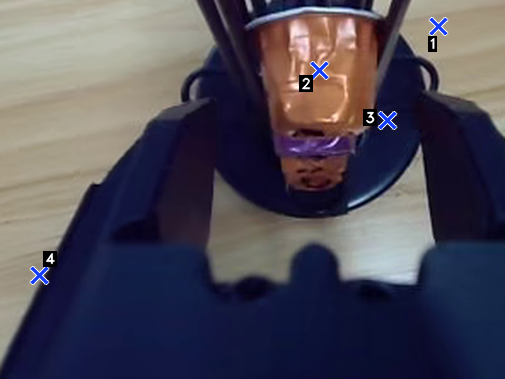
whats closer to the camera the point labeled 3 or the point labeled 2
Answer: the point labeled 2
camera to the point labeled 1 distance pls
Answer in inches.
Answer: 9.4 in
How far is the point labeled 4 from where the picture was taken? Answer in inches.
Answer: 9.7 in
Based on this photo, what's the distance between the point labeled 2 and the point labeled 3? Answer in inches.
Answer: 5.3 in
